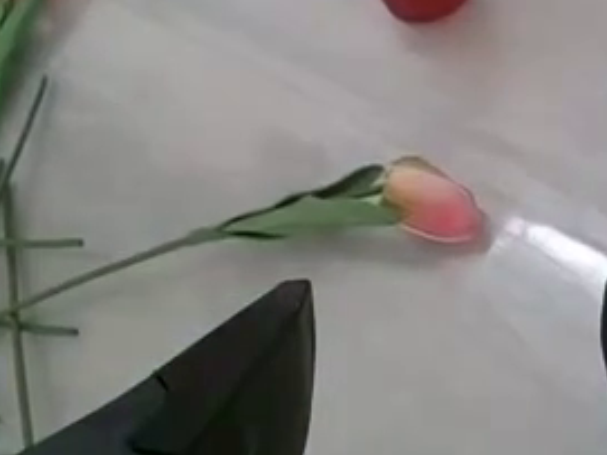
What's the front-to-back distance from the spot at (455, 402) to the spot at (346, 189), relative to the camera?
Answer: Around 5.3 cm
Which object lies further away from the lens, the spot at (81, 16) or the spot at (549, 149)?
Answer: The spot at (81, 16)
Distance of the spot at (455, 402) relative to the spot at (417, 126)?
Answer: Around 13.7 cm
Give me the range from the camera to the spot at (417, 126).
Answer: Around 36.3 cm
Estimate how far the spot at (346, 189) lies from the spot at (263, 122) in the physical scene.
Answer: Around 7.0 cm
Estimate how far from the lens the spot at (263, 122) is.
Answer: Around 40.7 cm
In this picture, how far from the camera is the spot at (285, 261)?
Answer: Around 37.4 cm
